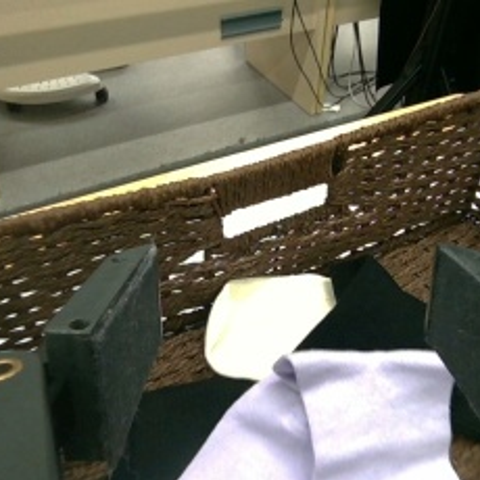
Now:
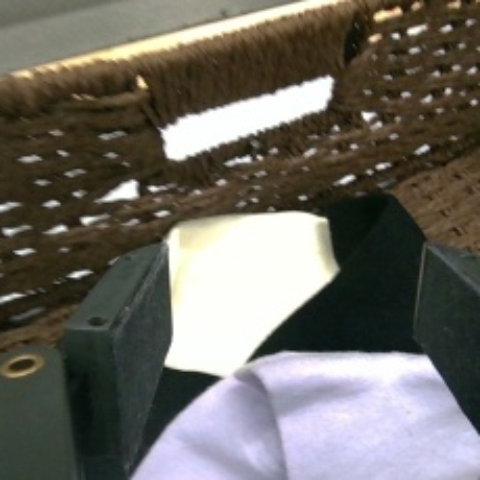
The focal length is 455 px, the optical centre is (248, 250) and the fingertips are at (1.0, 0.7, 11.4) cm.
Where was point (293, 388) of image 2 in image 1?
[311, 369]
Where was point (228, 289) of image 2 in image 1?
[263, 324]
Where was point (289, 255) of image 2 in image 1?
[304, 301]
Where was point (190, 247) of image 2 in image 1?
[237, 297]
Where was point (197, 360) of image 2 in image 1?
[242, 369]
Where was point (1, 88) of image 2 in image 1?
[141, 194]
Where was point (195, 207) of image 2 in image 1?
[240, 269]
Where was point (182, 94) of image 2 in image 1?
[235, 196]
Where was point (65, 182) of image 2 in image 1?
[163, 250]
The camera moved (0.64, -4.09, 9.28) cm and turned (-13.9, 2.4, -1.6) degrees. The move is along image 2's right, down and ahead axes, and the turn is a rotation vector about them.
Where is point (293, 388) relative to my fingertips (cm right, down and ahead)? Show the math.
In image 1: (311, 369)
Lens distortion: small
Corrected for the turn = (311, 369) rotated by (13.9, -2.4, 1.6) degrees = (288, 257)
Shift in y = 257 - 388 = -131 px
Pixels from centre = 257 - 250 = 7 px
Depth = (focal length · move down - pixels from centre · move ahead) / shift = (455 · (-4.09) - 7 · 9.28) / (-131) = (-1860.95 - 64.96) / (-131) = -1925.91 / (-131) = 14.7 cm
Right of the camera = (x - centre x) · depth / focal length = (293 - 248) · 14.7 / 455 = 1.5 cm
Down from the camera = (y - centre y) · depth / focal length = (388 - 250) · 14.7 / 455 = 4.5 cm
Offset = (right, down, depth) - fingertips = (1.5, 4.5, 14.7) - (1.0, 0.7, 11.4) = (0.5, 3.8, 3.3) cm
Between the fingers? no
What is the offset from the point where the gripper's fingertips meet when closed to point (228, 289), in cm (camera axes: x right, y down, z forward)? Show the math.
In image 1: (263, 324)
Lens distortion: small
Corrected for the turn = (263, 324) rotated by (13.9, -2.4, 1.6) degrees = (243, 213)
Shift in y = 213 - 289 = -76 px
Pixels from centre = 213 - 250 = -37 px
Depth = (focal length · move down - pixels from centre · move ahead) / shift = (455 · (-4.09) - (-37) · 9.28) / (-76) = (-1860.95 - (-343.36)) / (-76) = -1517.59 / (-76) = 20.0 cm
Right of the camera = (x - centre x) · depth / focal length = (228 - 248) · 20.0 / 455 = -0.9 cm
Down from the camera = (y - centre y) · depth / focal length = (289 - 250) · 20.0 / 455 = 1.7 cm
Offset = (right, down, depth) - fingertips = (-0.9, 1.7, 20.0) - (1.0, 0.7, 11.4) = (-1.9, 1.0, 8.6) cm
Between the fingers? no
